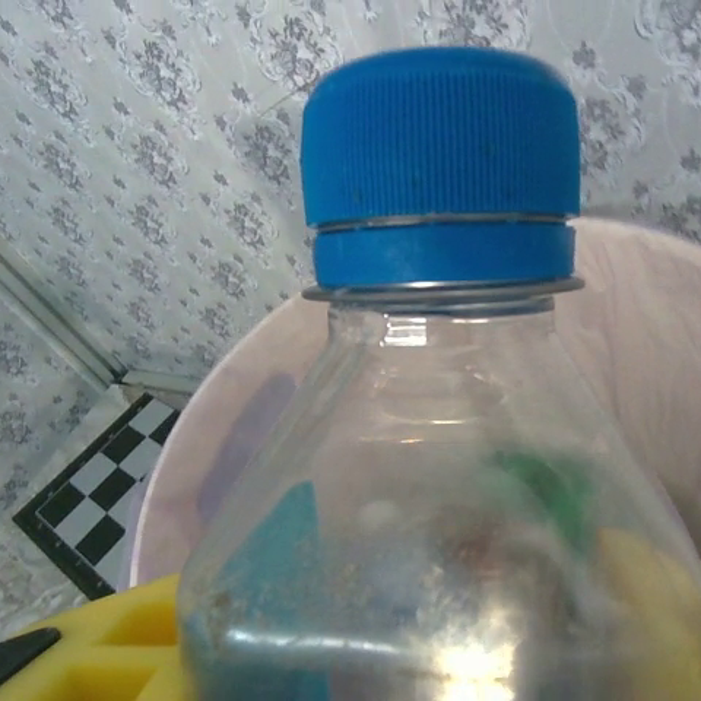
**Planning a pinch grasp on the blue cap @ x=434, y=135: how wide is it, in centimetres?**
3.7

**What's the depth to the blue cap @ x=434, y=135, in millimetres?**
66

